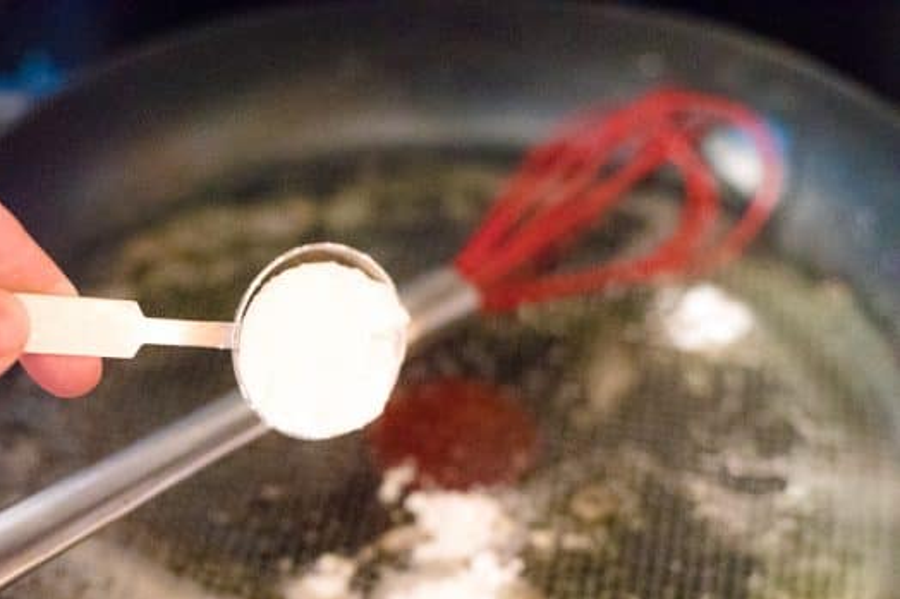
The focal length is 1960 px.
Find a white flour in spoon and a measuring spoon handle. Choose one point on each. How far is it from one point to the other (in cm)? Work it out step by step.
White flour in spoon: pixel (322, 349), depth ≈ 40.2 cm
Measuring spoon handle: pixel (88, 325), depth ≈ 38.4 cm
Gap in the image plane ≈ 4.6 cm
Depth gap = 40.2 - 38.4 = 1.8 cm
Distance = √(gap in the image plane² + depth gap²) = √(4.6² + 1.8²) = 4.9 cm
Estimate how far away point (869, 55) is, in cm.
58.0
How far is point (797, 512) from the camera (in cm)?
46.2
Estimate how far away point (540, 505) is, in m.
0.464
